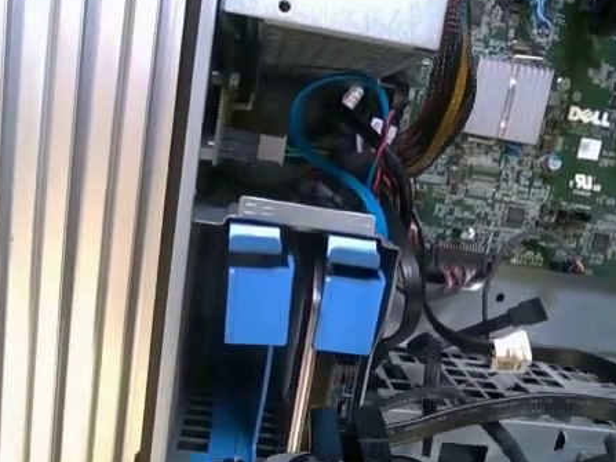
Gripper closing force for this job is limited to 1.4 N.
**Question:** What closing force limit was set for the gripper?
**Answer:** 1.4 N

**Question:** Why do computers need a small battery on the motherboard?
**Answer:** It keeps the clock running and can preserve some firmware settings when the computer is unplugged.

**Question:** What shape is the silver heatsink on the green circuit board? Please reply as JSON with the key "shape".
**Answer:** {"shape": "rectangular"}

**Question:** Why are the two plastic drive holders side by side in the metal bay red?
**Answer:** They're blue, not red.

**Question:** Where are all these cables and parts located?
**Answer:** Inside an open computer case.

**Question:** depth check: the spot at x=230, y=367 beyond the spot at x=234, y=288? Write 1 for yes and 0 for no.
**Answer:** 1

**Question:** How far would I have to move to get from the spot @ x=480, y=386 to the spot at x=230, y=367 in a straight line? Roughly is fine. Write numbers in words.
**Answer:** fourteen centimetres

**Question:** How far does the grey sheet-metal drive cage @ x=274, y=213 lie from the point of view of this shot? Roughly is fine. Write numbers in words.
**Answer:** seventeen centimetres

